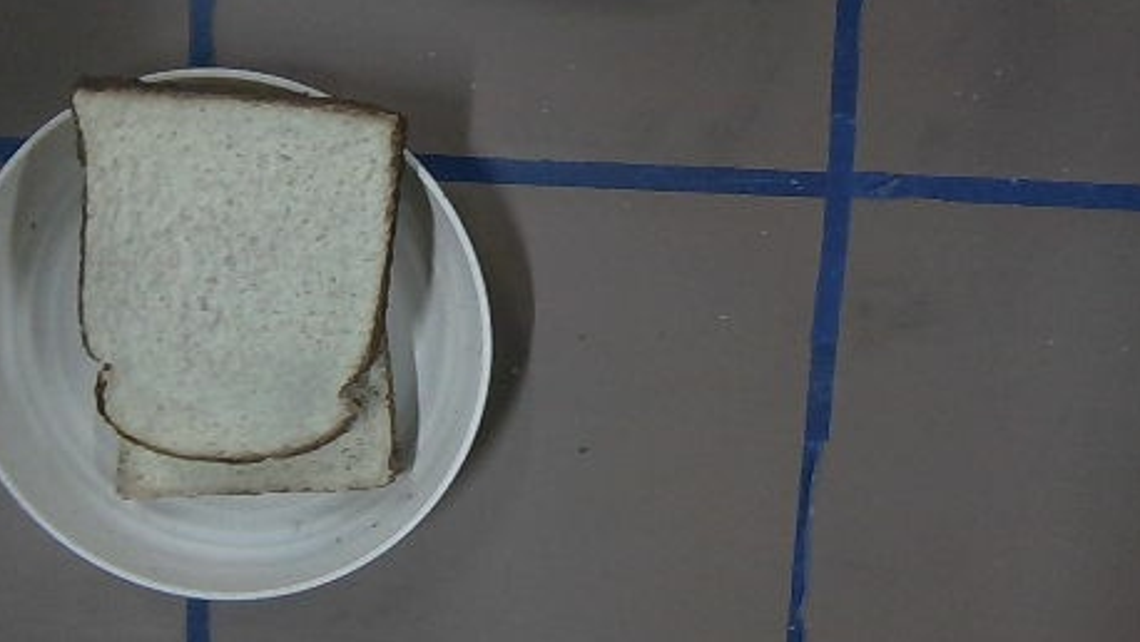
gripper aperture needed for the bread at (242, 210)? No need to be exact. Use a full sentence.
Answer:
The span of the bread at (242, 210) from edge to edge is 103 millimetres.
